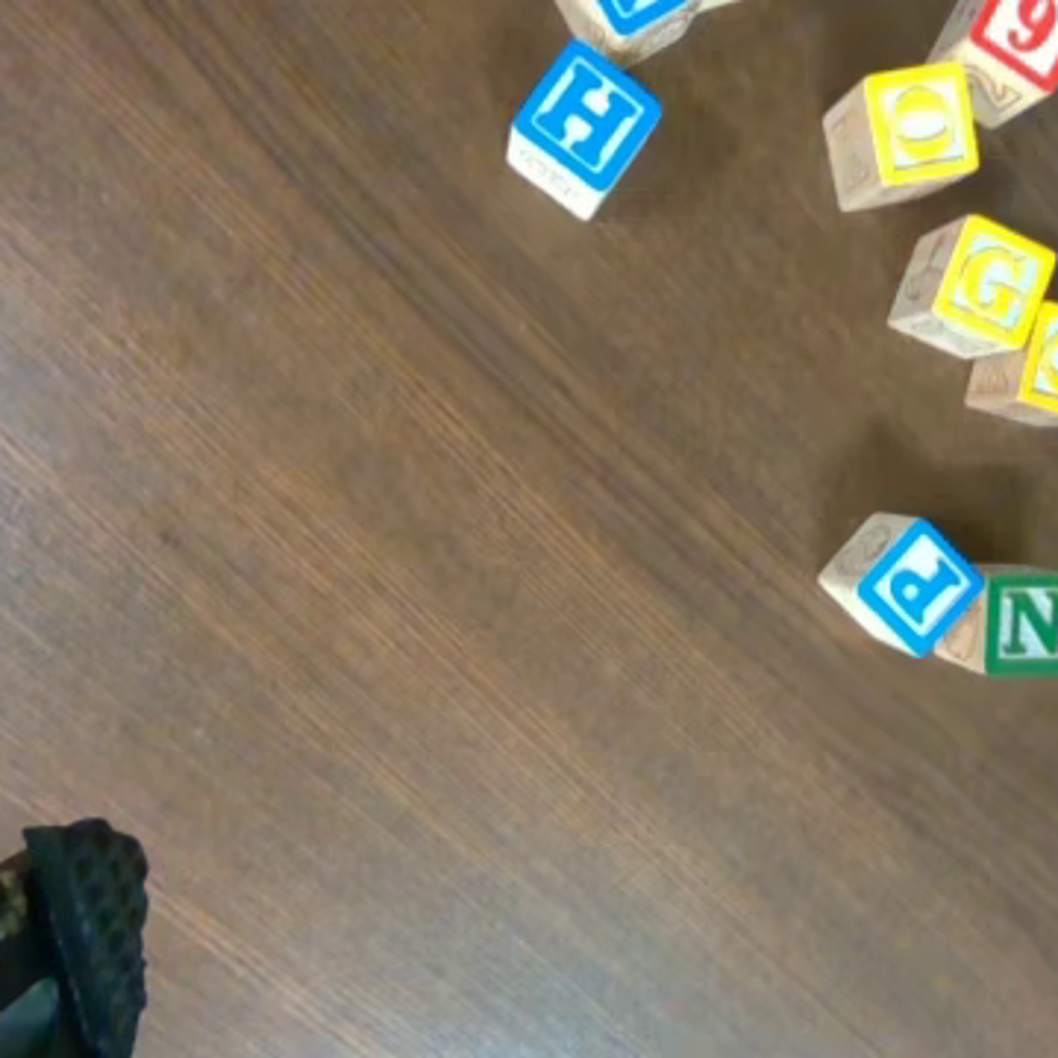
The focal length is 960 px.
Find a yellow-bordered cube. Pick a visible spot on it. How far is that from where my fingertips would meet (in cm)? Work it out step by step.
Where the fingertips would meet: at (607, 868), depth ≈ 9.5 cm
Yellow-bordered cube: at (977, 280), depth ≈ 27.3 cm
Ahead = object depth - fingertip depth = 27.3 - 9.5 = 17.8 cm
Right of the fingertips ≈ 10.4 cm
Down from the fingertips ≈ -10.5 cm
Total distance = sqrt(ahead^2 + right^2 + down^2) = sqrt(17.8^2 + 10.4^2 + (-10.5)^2) = 23.1 cm
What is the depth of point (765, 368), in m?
0.295
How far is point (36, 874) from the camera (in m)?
0.079
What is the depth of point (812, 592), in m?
0.303
